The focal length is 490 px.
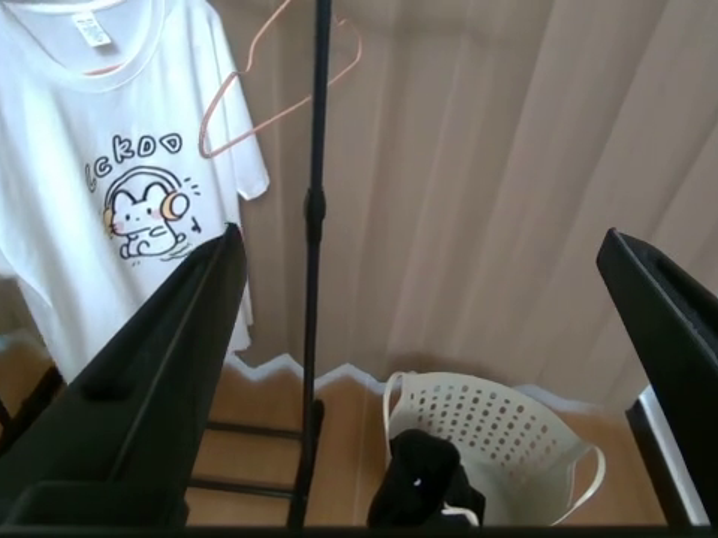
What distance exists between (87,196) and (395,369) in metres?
0.981

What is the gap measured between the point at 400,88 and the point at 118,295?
0.624m

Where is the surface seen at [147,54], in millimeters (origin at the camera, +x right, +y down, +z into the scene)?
(-311, -317, 729)

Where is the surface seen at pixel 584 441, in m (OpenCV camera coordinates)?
(0.481, 0.369, 0.997)

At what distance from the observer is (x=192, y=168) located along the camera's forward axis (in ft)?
2.852

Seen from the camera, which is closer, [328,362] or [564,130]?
[564,130]

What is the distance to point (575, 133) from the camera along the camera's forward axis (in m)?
0.930

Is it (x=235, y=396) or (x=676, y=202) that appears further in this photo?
(x=235, y=396)

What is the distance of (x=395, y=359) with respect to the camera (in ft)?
4.683

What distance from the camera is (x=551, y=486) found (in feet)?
3.471

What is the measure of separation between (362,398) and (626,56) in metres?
1.112

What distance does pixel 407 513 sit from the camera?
2.897 feet

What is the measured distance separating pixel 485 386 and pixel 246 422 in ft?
2.220

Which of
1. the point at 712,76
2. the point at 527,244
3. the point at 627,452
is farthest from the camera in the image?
the point at 627,452

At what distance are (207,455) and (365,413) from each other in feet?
1.468

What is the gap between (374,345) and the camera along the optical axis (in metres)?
1.410

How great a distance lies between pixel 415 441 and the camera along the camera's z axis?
0.962m

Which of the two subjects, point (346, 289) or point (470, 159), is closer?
point (470, 159)

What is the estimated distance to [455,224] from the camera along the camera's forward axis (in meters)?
1.110

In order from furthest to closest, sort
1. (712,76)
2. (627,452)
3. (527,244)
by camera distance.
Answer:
(627,452)
(527,244)
(712,76)

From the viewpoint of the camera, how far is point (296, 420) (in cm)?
139.3

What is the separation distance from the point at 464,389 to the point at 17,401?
47.54 inches

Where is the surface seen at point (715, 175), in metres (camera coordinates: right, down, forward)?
(0.752, -0.197, 0.964)
